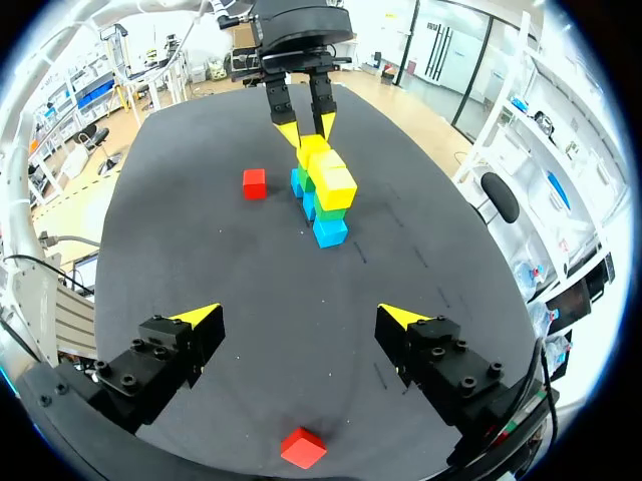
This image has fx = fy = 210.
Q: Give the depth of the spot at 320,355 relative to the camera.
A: Looking through the camera, the spot at 320,355 is about 18.8 cm away.
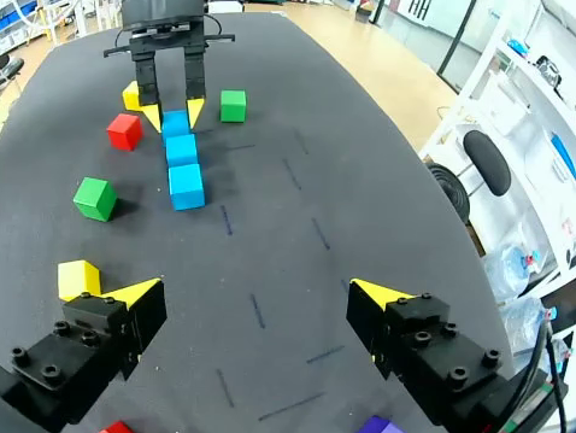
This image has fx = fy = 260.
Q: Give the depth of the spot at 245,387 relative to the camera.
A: Looking through the camera, the spot at 245,387 is about 16.7 cm away.
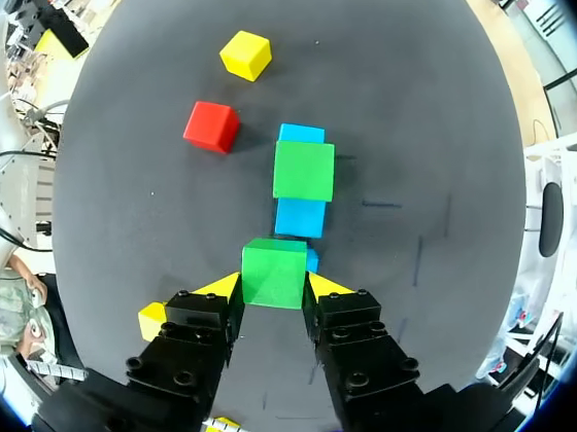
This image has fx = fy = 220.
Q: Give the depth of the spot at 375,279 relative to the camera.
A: Looking through the camera, the spot at 375,279 is about 16.8 cm away.
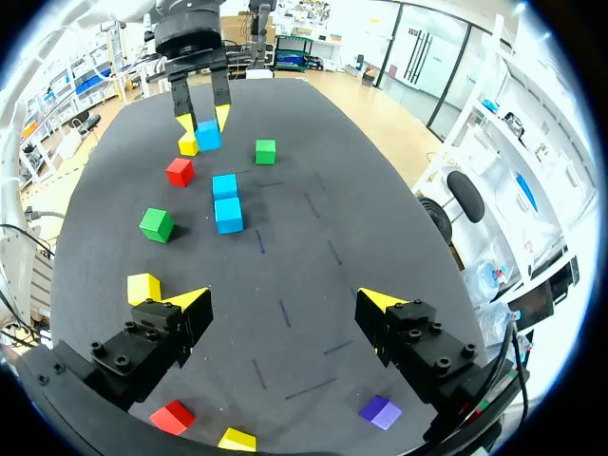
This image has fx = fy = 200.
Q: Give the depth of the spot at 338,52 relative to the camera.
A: Looking through the camera, the spot at 338,52 is about 305.4 cm away.
